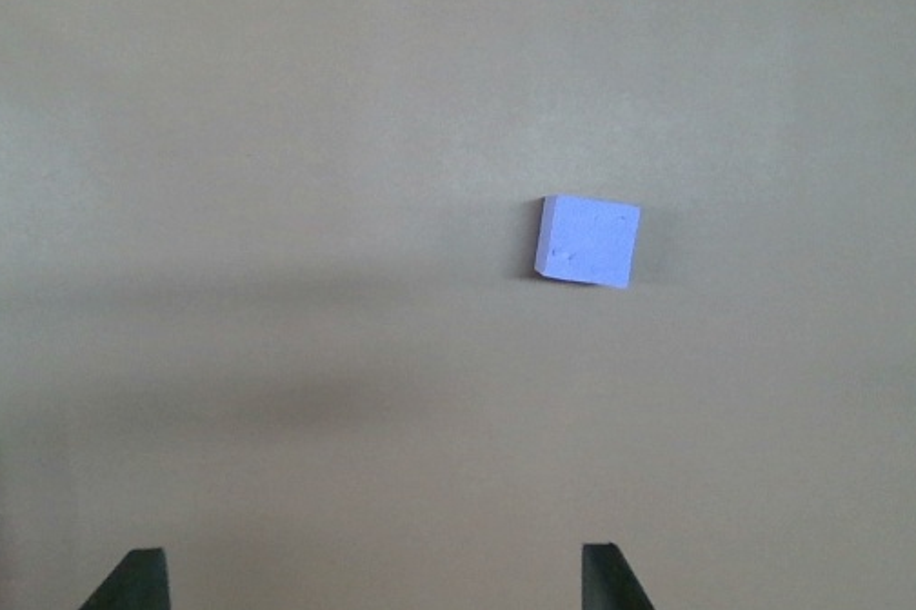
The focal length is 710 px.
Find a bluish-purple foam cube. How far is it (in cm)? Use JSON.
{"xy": [587, 233], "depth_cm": 49.5}
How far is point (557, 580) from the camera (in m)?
0.59
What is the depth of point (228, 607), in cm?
60.4
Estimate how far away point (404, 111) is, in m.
0.55
